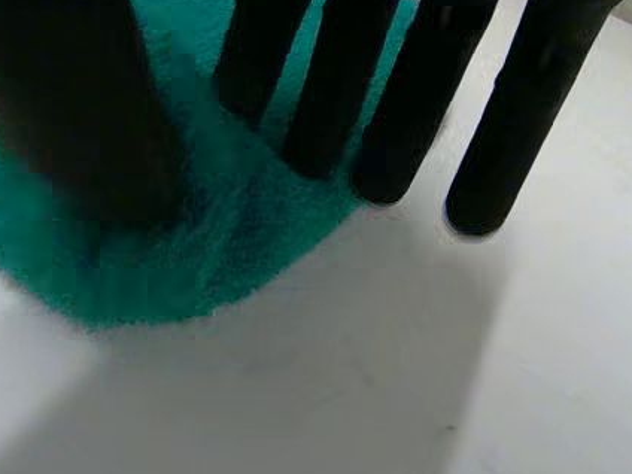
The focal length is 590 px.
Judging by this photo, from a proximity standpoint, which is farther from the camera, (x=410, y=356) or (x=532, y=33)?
(x=410, y=356)

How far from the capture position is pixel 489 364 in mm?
148

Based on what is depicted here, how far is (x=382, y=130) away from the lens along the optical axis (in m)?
0.138

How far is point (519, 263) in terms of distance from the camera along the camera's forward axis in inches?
7.36

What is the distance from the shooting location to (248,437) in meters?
0.112

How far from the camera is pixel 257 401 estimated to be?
11.8 cm

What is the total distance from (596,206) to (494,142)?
133 mm

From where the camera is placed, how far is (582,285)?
0.189 metres

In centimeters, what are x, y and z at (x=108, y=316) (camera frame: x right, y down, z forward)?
(-4.3, 1.7, 11.9)

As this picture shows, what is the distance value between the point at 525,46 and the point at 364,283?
6.8cm

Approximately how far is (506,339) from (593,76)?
0.283m

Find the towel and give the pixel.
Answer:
[203, 252]

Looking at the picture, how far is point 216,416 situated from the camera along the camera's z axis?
11.3cm

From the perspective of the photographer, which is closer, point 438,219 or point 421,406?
point 421,406

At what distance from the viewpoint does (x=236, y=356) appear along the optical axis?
0.407ft

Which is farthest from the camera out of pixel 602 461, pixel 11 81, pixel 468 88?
pixel 468 88

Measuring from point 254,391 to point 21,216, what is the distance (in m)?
0.065

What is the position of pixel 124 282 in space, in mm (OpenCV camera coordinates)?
(-40, 10, 121)
